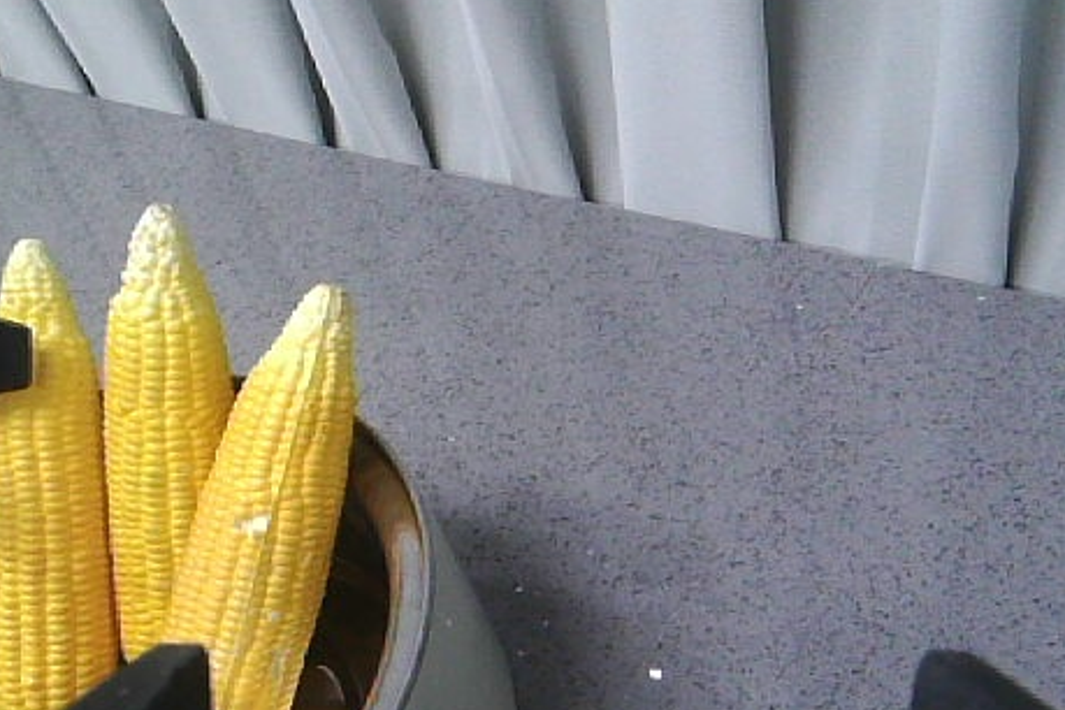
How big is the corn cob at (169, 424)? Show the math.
Physical span ≈ 13.5 cm
Endpoints: (169, 207), (169, 595)
Span in the image = 595 − 207 = 388 px
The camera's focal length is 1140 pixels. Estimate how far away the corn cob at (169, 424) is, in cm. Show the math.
Depth = focal length × physical span ÷ span in the image = 1140 × 13.5 ÷ 388 = 39.7 cm
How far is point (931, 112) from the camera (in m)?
0.550
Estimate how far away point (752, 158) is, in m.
0.614
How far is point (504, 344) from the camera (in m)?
0.634
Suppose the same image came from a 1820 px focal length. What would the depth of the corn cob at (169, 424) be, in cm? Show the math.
Depth = focal length × physical span ÷ span in the image = 1820 × 13.5 ÷ 388 = 63.3 cm
